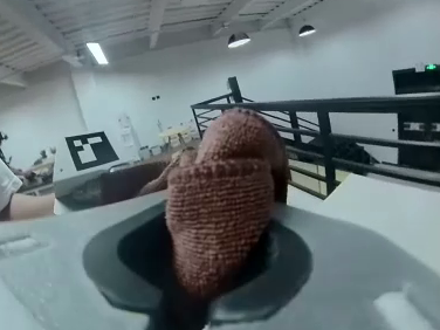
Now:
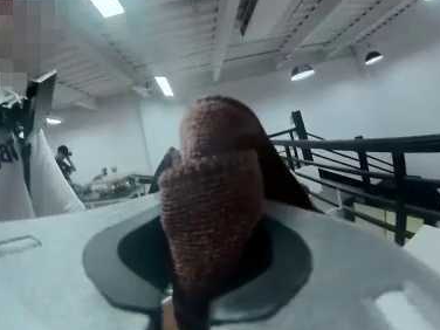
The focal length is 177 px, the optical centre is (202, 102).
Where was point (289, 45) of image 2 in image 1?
[227, 12]
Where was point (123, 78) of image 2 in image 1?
[52, 47]
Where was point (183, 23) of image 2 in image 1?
out of view
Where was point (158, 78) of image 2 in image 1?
[90, 45]
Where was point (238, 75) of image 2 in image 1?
[175, 41]
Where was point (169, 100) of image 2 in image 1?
[103, 68]
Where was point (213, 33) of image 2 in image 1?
out of view
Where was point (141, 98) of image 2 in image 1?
[72, 69]
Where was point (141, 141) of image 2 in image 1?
[76, 114]
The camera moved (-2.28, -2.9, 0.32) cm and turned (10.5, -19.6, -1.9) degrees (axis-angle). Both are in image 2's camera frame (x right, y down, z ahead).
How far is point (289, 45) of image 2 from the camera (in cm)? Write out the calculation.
Match in image 1: (227, 12)
Lens distortion: too large to triangulate
Estimated depth ≈ 389.7 cm
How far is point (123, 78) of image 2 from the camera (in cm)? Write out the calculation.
Match in image 1: (52, 47)
Lens distortion: too large to triangulate
Estimated depth ≈ 317.5 cm
